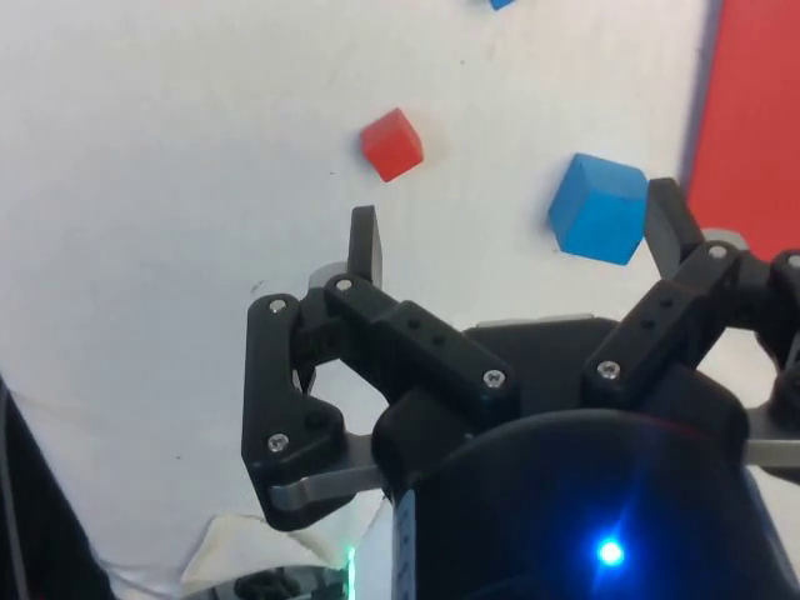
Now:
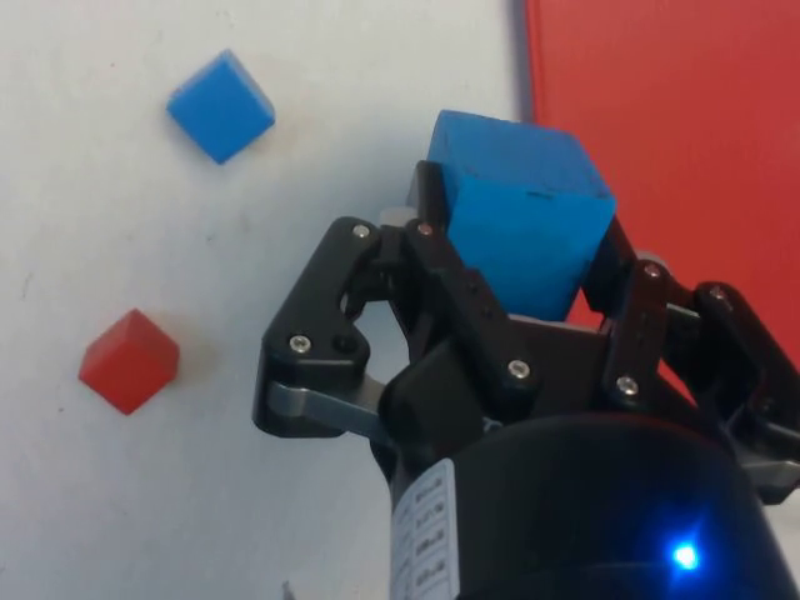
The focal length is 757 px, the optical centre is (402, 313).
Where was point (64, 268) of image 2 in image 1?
[359, 69]
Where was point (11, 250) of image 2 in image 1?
[328, 51]
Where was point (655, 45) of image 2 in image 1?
out of view
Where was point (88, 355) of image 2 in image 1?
[363, 135]
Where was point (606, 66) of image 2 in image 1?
out of view
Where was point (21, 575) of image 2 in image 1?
[273, 287]
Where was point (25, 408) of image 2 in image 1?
[307, 167]
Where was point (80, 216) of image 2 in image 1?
[380, 33]
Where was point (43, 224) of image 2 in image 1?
[354, 35]
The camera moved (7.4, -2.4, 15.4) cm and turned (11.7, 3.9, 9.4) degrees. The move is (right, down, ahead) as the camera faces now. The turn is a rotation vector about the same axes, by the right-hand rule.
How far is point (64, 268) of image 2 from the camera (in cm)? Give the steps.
Match in image 1: (359, 69)
Lens distortion: small
Corrected for the turn = (359, 69) rotated by (-11.7, -3.9, -9.4) degrees = (284, 243)
Parallax in x = 284 - 64 = 220 px
Pixels from centre = 284 - 402 = -118 px
Depth = (focal length * move right - pixels from centre * move ahead) / parallax = (757 * 7.4 - (-118) * 15.4) / 220 = (5601.8 - (-1817.2)) / 220 = 7419 / 220 = 33.7 cm
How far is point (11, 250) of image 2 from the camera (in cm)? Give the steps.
Match in image 1: (328, 51)
Lens distortion: small
Corrected for the turn = (328, 51) rotated by (-11.7, -3.9, -9.4) degrees = (252, 231)
Parallax in x = 252 - 11 = 241 px
Pixels from centre = 252 - 402 = -150 px
Depth = (focal length * move right - pixels from centre * move ahead) / parallax = (757 * 7.4 - (-150) * 15.4) / 241 = (5601.8 - (-2310)) / 241 = 7911.8 / 241 = 32.8 cm
